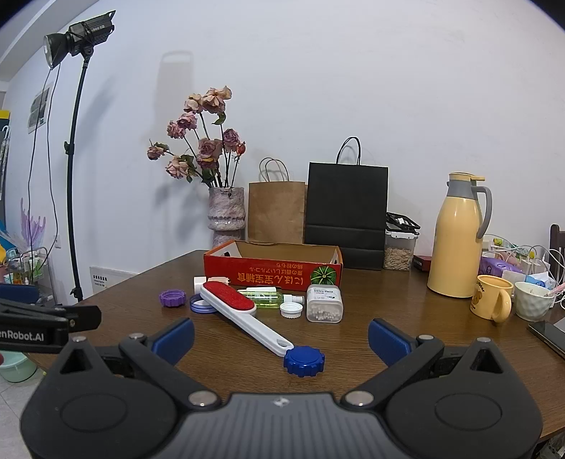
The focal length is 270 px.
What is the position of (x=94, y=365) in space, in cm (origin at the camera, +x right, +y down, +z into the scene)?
(-5.4, 3.7, 5.5)

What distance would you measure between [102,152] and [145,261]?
0.637m

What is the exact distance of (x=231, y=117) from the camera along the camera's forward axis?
3.195ft

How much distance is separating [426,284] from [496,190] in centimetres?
55.3

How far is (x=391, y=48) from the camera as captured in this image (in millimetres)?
812

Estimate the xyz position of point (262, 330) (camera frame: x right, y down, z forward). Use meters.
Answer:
(-0.029, 0.148, 0.371)

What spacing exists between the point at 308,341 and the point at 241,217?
606 millimetres

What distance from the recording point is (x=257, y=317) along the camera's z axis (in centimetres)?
46.5

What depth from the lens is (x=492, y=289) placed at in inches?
16.44

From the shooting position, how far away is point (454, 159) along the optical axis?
822 millimetres

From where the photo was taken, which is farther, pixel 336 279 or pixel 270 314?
pixel 336 279

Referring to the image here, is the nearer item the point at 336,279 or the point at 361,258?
the point at 336,279

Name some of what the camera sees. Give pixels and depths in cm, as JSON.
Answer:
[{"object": "red box", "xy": [273, 269], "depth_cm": 60.5}, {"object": "lint brush", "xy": [242, 315], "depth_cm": 40.1}]

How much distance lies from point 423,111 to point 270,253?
767 mm

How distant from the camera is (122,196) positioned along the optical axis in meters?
1.124

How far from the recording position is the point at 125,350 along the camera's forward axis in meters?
0.069

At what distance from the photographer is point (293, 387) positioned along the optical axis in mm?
277
